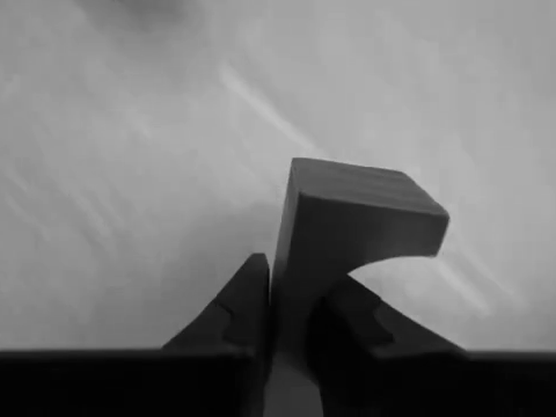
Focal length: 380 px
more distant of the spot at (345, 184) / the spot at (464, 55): the spot at (464, 55)
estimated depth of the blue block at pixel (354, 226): 77 millimeters
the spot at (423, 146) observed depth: 168 millimeters
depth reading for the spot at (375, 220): 77 millimeters
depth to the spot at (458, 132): 171 millimeters
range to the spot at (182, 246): 148 millimeters
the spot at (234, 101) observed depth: 157 millimeters
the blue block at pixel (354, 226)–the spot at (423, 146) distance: 107 millimeters
